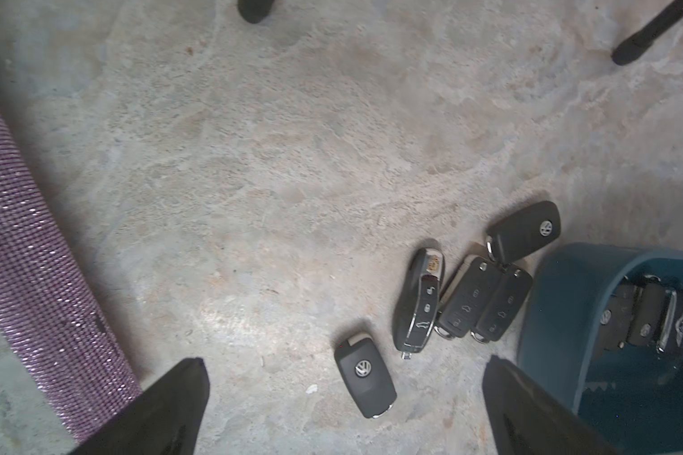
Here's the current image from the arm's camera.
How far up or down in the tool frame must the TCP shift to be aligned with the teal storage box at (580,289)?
down: 0.070 m

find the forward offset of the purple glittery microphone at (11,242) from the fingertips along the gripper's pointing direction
0.059 m

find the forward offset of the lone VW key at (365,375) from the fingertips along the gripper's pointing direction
0.082 m

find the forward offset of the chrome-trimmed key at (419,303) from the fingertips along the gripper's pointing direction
0.105 m

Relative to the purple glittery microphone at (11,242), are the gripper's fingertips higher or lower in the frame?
lower

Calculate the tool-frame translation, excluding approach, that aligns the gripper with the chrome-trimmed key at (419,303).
right: 0.054 m, down: 0.078 m

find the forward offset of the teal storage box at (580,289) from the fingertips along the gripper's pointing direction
0.110 m

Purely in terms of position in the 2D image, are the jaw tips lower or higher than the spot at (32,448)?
higher

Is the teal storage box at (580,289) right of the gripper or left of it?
right

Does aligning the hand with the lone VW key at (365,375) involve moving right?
yes

